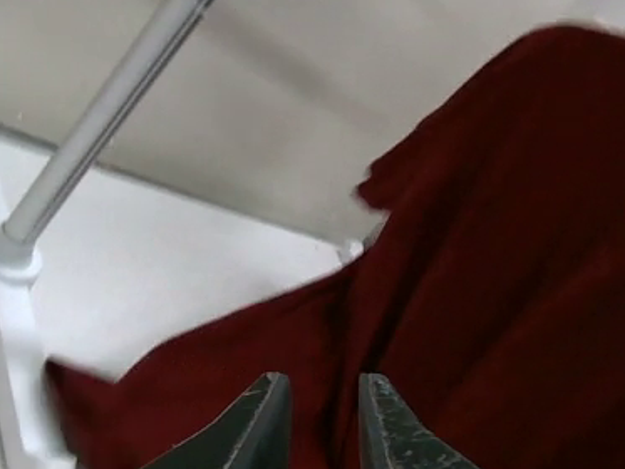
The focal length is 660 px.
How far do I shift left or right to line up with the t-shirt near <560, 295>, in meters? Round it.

0.17 meters to the right to line up with the t-shirt near <560, 295>.

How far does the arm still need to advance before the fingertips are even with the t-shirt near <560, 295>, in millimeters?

244 millimeters ahead.

